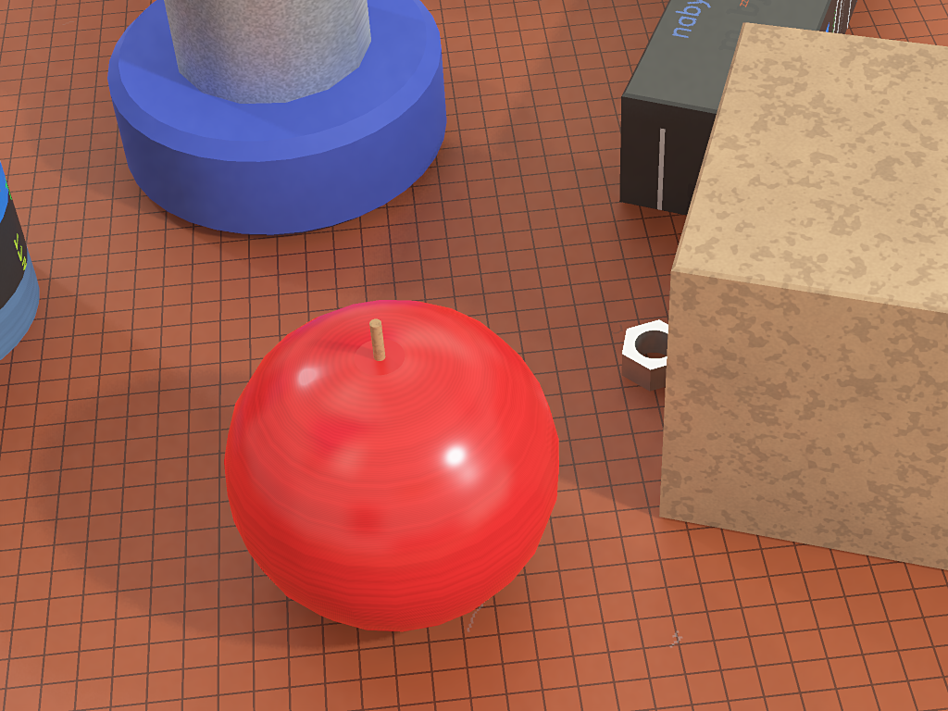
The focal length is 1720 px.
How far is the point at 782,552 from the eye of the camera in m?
0.413

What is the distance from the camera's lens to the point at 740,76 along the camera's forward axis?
406 millimetres

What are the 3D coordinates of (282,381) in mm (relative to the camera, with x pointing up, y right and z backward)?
(-6, -41, -370)

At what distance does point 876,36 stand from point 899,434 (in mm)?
216

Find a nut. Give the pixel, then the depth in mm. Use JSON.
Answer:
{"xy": [642, 345], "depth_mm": 458}

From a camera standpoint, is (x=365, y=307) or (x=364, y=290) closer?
(x=365, y=307)

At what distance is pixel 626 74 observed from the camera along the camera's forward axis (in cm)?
54.7

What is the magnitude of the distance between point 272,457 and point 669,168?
175 millimetres

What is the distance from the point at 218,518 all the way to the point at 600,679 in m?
0.105

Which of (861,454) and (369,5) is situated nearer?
(861,454)

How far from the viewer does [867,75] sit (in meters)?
0.404

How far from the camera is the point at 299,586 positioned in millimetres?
372

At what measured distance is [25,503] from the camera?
43.5 cm

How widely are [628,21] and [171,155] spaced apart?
0.168 metres

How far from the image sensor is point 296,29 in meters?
0.473

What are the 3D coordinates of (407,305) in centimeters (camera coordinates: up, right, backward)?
(1.1, -1.5, -38.5)

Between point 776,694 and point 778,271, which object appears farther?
point 776,694

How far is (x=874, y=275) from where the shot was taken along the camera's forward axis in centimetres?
35.7
